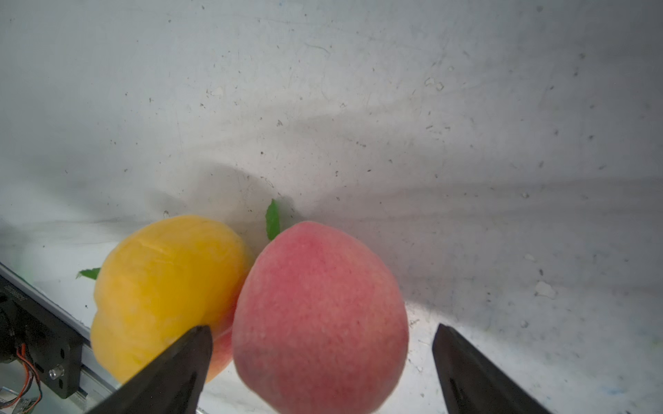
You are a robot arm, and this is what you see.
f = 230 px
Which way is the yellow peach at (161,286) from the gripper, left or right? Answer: left
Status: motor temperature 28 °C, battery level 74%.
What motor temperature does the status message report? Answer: The motor temperature is 28 °C.
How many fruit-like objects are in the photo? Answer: There are two fruit-like objects.
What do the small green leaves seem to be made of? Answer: Plastic or fabric
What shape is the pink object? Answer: It is roundish, like a slightly uneven ball.
